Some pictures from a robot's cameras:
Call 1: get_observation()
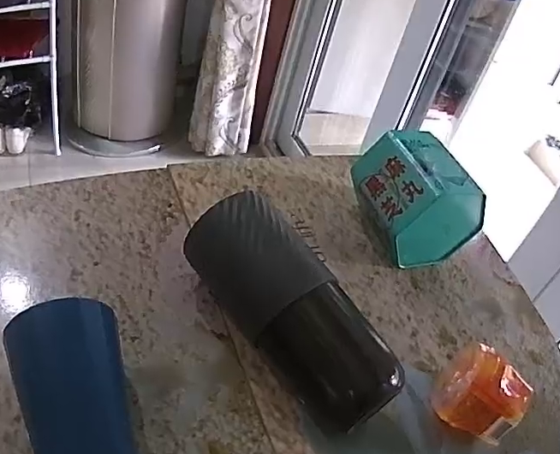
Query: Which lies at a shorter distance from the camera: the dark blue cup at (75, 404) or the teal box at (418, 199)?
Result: dark blue cup
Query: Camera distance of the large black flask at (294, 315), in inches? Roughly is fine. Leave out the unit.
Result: 13
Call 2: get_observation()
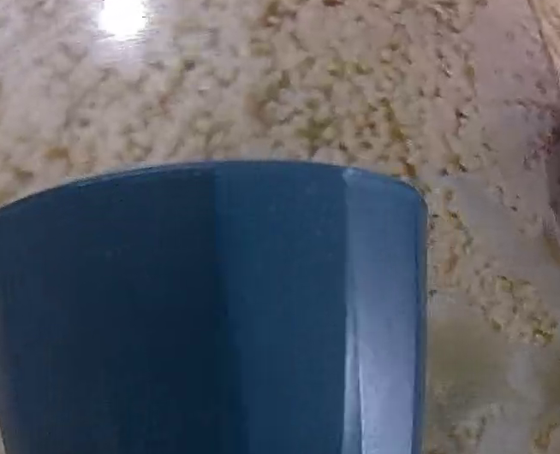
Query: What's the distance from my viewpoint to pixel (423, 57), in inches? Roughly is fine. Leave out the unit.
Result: 6
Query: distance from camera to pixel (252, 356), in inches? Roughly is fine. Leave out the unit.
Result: 2
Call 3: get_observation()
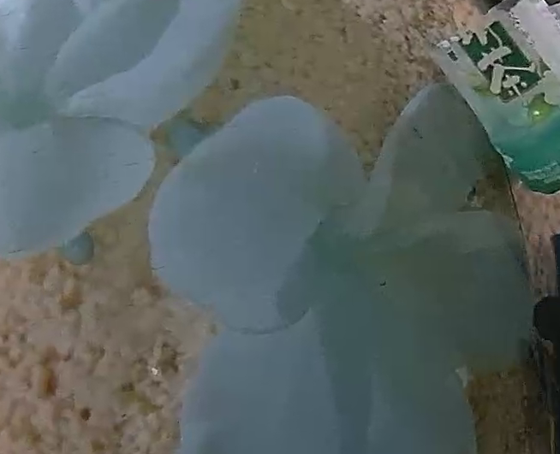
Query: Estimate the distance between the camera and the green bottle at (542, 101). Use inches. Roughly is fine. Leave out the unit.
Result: 8
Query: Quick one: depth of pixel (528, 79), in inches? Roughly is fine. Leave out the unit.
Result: 8
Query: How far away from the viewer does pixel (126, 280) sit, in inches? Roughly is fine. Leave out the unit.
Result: 6
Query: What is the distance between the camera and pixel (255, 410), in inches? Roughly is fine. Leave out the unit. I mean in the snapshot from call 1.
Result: 14
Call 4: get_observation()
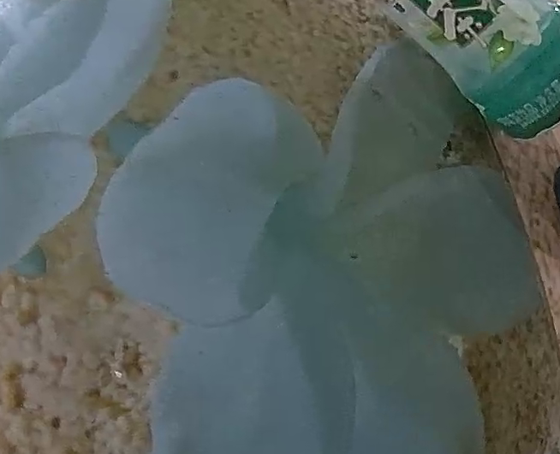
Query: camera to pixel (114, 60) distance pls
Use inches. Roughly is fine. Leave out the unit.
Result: 7
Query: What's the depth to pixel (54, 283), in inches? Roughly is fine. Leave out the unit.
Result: 6
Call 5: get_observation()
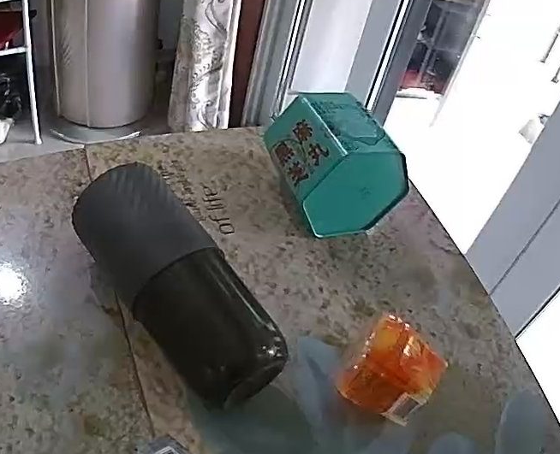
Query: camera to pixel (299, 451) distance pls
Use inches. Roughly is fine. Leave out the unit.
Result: 13
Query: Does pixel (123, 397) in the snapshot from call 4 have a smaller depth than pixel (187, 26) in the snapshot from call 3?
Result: yes
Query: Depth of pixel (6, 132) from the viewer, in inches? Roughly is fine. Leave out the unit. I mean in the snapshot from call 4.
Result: 6
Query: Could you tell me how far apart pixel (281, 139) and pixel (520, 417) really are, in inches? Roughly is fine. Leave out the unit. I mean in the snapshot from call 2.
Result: 4
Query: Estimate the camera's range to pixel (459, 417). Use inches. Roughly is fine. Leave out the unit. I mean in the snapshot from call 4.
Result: 7
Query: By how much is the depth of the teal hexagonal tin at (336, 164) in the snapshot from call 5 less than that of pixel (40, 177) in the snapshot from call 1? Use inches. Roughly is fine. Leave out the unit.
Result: 46
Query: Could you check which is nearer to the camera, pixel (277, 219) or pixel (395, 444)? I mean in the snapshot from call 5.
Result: pixel (395, 444)
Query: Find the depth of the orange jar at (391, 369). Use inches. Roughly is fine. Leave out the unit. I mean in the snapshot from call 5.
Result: 12
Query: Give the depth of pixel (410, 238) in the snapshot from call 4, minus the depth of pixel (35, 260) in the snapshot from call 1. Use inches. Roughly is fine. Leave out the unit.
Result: -8
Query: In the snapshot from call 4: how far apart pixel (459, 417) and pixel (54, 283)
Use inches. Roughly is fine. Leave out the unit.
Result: 6
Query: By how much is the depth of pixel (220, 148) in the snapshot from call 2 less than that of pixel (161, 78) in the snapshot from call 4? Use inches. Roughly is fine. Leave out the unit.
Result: 2
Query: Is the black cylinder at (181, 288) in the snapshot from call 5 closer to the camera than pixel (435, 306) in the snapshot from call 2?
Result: no
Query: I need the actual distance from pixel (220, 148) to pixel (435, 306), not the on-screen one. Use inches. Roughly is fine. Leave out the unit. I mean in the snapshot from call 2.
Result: 3
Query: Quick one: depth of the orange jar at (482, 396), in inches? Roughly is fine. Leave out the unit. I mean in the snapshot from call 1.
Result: 13
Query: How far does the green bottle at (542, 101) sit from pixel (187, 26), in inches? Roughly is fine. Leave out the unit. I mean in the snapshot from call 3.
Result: 6
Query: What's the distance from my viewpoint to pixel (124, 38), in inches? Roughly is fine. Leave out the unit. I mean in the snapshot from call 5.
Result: 59
